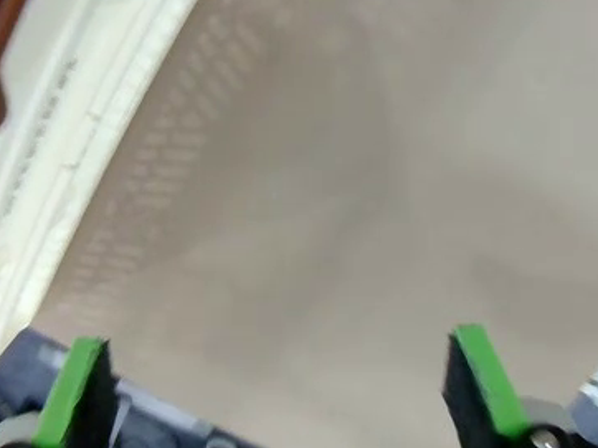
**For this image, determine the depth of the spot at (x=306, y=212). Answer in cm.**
around 35 cm

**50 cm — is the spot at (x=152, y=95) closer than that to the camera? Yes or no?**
yes

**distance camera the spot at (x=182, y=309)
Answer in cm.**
around 38 cm

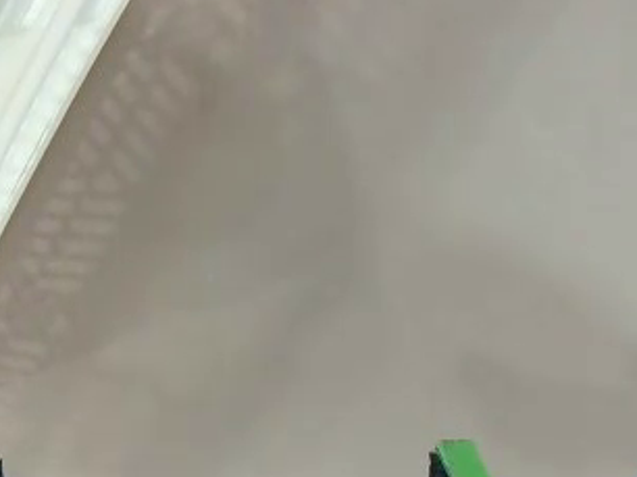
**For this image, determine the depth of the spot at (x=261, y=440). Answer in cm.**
around 37 cm

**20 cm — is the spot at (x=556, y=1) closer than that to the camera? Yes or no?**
no

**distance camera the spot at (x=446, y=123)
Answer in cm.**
around 32 cm

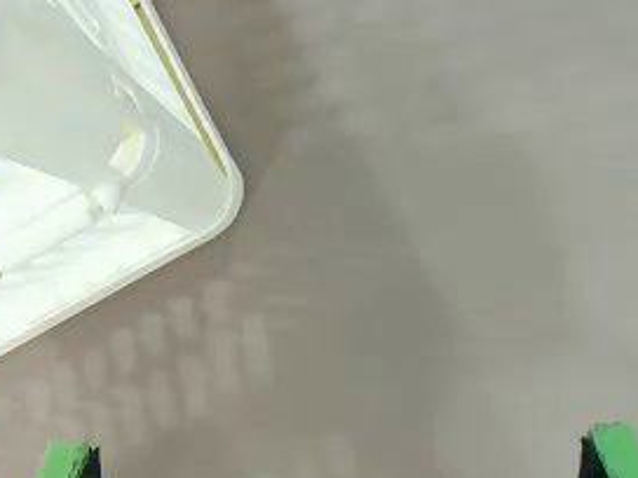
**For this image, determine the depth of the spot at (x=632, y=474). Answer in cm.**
around 12 cm

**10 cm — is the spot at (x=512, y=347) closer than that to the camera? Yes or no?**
no

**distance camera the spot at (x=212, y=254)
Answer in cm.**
around 26 cm

